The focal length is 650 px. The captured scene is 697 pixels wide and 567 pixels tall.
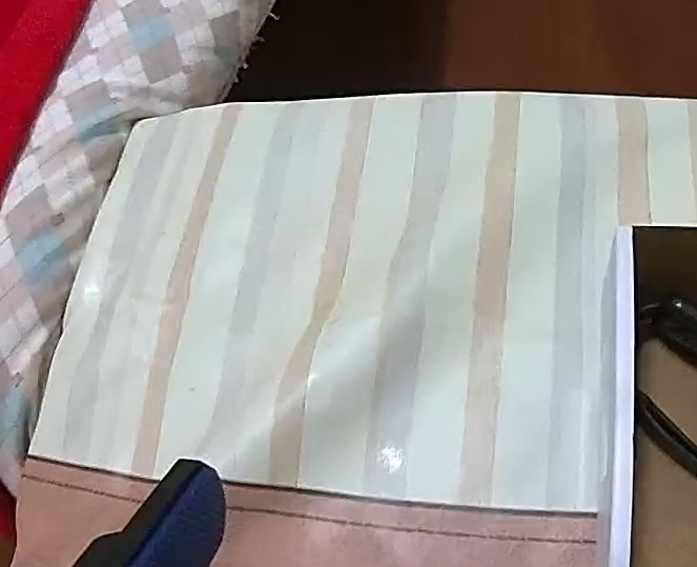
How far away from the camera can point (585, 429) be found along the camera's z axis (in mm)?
244

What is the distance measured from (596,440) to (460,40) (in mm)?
849

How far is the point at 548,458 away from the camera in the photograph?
0.243 m

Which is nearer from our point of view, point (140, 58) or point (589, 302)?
point (589, 302)

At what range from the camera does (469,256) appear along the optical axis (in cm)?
28.4

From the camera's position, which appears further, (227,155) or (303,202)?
(227,155)

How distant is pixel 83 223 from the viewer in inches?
13.99

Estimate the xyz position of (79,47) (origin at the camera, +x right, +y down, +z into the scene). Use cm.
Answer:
(-19.4, -15.9, 40.2)

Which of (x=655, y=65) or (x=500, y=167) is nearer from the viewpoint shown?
(x=500, y=167)

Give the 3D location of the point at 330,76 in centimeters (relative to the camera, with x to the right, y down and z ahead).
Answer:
(-3.6, -32.4, 98.4)

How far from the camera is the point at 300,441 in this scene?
0.872 ft

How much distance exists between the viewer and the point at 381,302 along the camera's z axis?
281mm

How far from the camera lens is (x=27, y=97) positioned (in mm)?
369

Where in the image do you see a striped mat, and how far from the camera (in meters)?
(354, 300), 0.289 meters

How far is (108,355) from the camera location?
0.320 metres

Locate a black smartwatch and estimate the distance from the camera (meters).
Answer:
[696, 389], 0.235 meters

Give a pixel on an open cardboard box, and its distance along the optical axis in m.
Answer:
(619, 405), 0.180 m

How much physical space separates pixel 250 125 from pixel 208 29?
122 millimetres

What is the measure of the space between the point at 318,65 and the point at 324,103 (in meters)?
0.689

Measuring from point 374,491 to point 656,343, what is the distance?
13.4 cm
